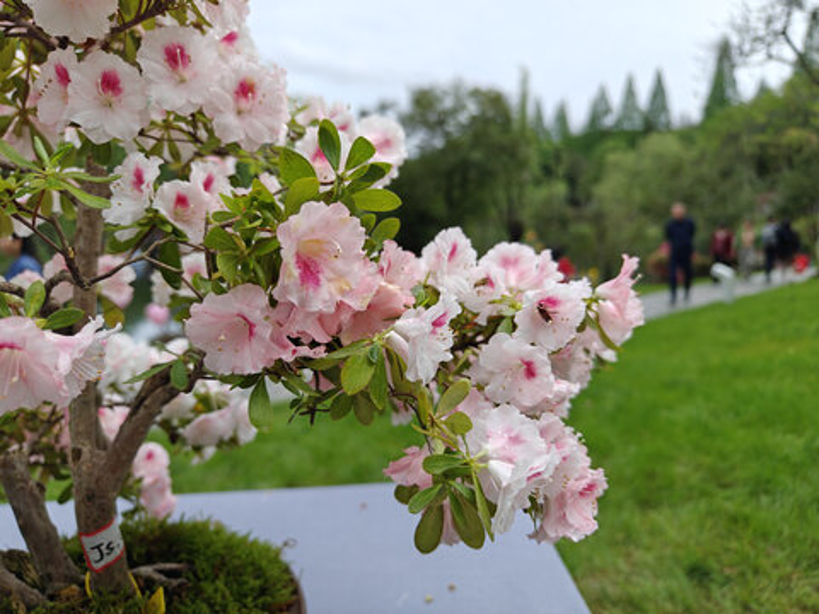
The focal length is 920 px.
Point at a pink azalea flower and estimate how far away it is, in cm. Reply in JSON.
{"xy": [511, 459], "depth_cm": 43.2}
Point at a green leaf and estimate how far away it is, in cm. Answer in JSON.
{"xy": [482, 505], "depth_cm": 42.1}
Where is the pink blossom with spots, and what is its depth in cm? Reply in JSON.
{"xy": [321, 256], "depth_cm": 43.6}
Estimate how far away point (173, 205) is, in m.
0.505
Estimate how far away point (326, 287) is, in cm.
43.2
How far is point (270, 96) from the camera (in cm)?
52.1
